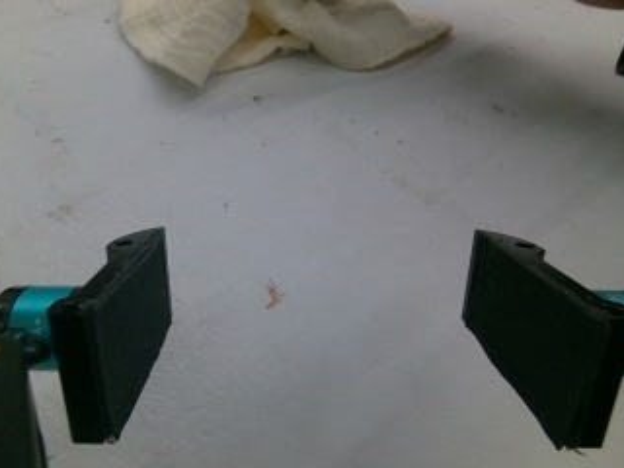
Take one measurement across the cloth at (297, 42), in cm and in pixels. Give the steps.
True size: about 21.5 cm
Edges: (131, 42), (429, 42)
Size in the image = 429 - 131 = 298 px
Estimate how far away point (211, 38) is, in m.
0.251
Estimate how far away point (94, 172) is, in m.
0.212
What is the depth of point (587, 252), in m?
0.187
